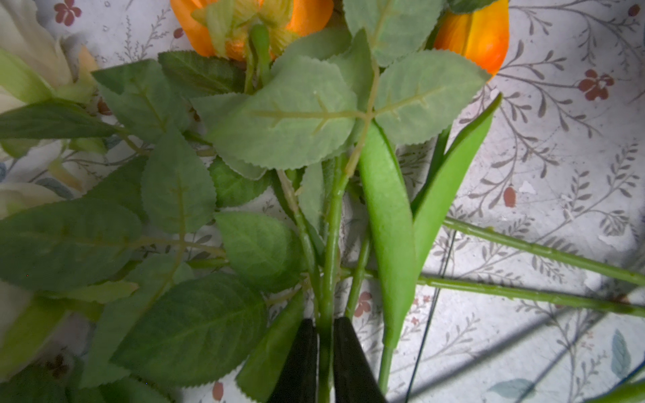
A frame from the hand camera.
If the end effector should aim straight at the green stem at (552, 254), what in-plane move is needed, in centimeters? Round it.
Answer:
To line the gripper up with the green stem at (552, 254), it should move 12cm right and 1cm up.
1cm forward along the gripper axis — would that still leave it short of the green stem at (552, 254)? (Y/N)
Answer:
Y
